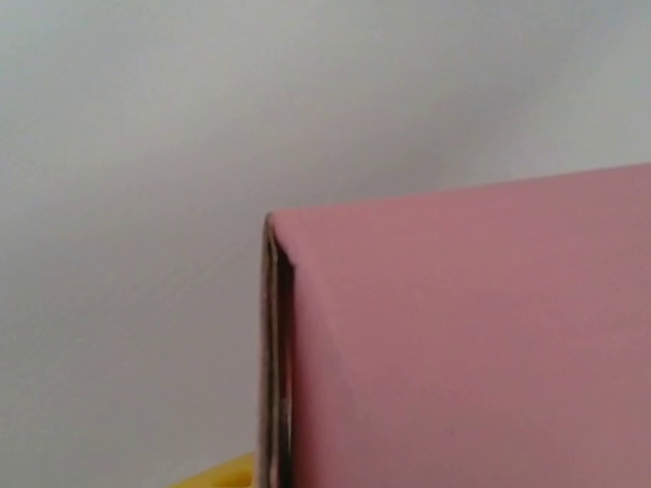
Query: Find the depth of the surface at [128, 37]. Use centimeters. Round it.
Result: 26 cm
Query: Find the depth of the surface at [194, 271]. Use centimeters. Round it.
Result: 22 cm
Query: Find the depth of the surface at [395, 164]. Use centimeters. Round it.
Result: 25 cm
Query: Find the depth of the surface at [490, 2]. Use centimeters. Round it.
Result: 29 cm
Query: Find the depth of the surface at [169, 441]. Use centimeters. Round it.
Result: 20 cm
Query: Find the depth of the surface at [260, 44]. Use centimeters. Round it.
Result: 26 cm
